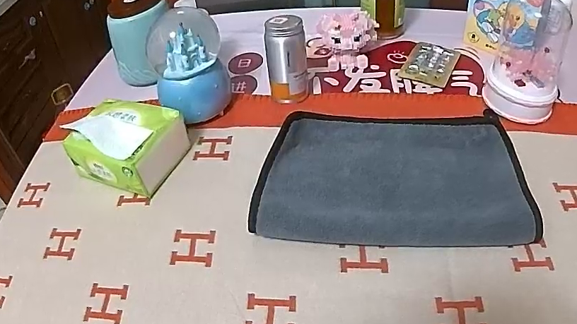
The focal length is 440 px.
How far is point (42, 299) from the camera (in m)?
0.390
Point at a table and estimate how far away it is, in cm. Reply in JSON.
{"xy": [413, 322], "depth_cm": 37.7}
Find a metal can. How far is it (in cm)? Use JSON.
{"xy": [286, 58], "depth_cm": 52.5}
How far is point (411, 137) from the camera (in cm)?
51.4
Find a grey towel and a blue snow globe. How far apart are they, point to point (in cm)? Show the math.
Grey towel: at (393, 183), depth: about 47.0 cm
Blue snow globe: at (192, 67), depth: about 51.1 cm
Gap across the image: about 29.0 cm
Depth gap = 51.1 - 47.0 = 4.1 cm
Distance = sqrt(gap across the image^2 + depth gap^2) = sqrt(29.0^2 + 4.1^2) = 29.3 cm
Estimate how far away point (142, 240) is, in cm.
43.8
